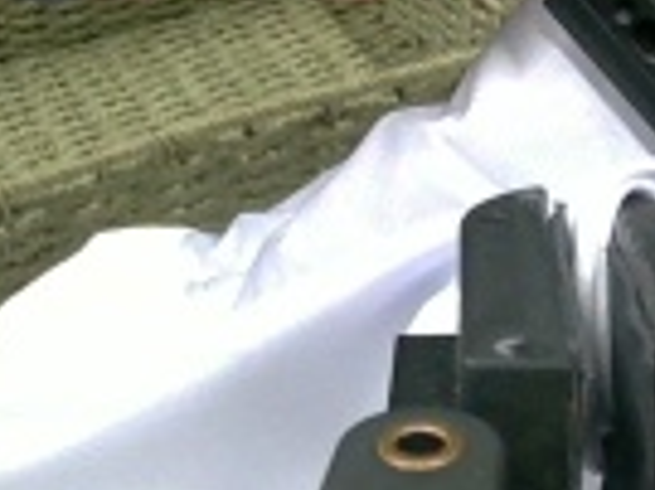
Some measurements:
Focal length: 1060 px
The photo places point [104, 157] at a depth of 34.2 centimetres.
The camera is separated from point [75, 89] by 56.2 centimetres.
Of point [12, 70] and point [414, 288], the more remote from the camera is point [12, 70].
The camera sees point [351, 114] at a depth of 37.4 centimetres.
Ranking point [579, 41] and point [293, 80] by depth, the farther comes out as point [293, 80].
